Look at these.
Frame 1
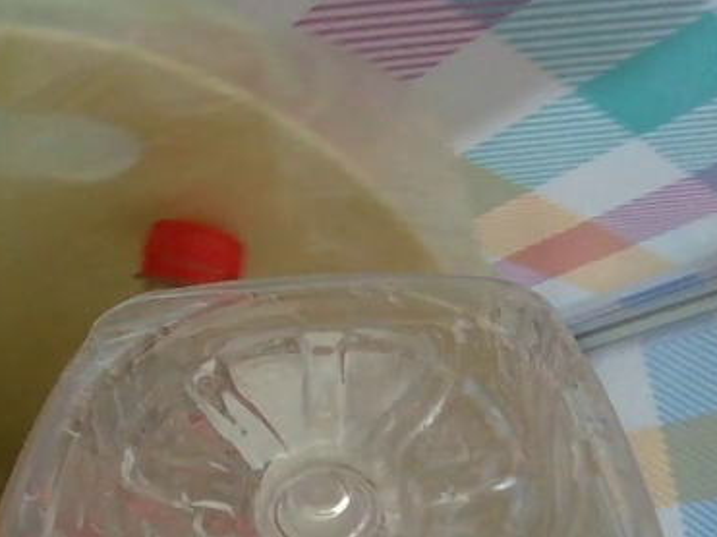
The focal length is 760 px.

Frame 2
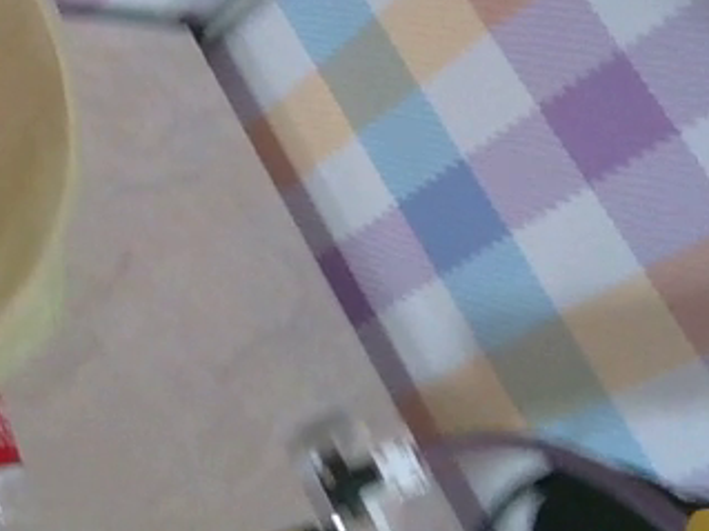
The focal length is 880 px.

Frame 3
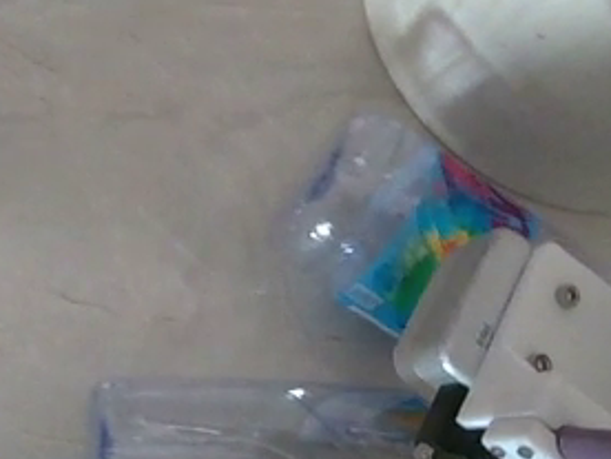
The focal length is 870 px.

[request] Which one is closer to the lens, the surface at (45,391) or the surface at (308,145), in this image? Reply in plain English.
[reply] That's the surface at (45,391).
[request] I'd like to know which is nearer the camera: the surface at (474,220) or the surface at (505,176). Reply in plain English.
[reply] The surface at (474,220) is closest.
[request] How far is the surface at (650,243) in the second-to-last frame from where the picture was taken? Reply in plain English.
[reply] 32.2 inches or so.
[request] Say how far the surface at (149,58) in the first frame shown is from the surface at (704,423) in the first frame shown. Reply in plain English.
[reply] approx 31.4 inches
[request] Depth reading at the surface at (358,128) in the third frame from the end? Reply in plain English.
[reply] About 8.3 inches from the camera.
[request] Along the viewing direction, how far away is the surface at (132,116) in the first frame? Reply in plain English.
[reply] Depth: 7.4 inches.
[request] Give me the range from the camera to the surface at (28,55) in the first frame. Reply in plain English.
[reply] Roughly 6.1 inches.
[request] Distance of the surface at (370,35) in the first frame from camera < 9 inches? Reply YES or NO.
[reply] NO
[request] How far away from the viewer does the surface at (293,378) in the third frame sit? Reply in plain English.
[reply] The depth is 14.2 inches.
